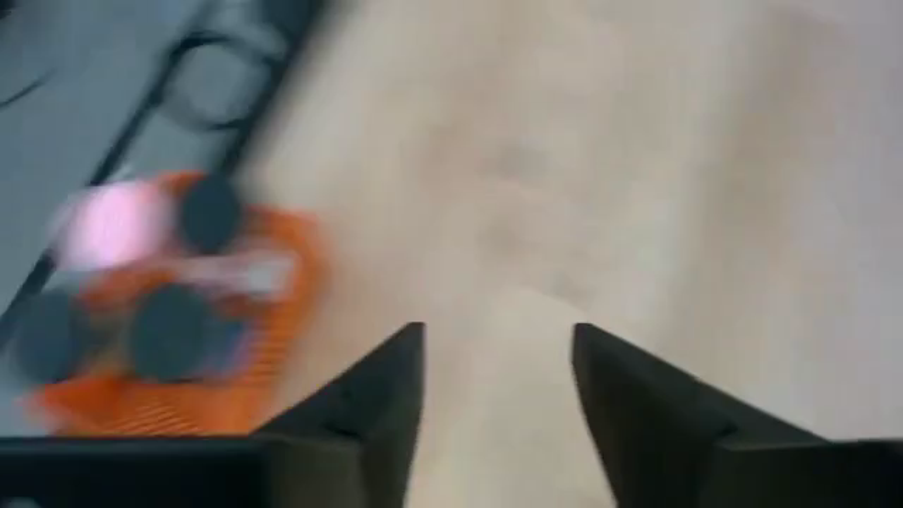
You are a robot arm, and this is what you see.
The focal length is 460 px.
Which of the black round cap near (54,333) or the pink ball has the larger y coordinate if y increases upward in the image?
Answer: The pink ball
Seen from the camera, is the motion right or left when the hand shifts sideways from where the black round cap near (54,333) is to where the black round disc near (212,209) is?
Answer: Right
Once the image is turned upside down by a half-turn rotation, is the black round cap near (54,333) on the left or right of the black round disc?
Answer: Right
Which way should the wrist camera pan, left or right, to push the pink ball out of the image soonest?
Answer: Right
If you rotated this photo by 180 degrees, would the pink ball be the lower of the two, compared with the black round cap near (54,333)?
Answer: Yes
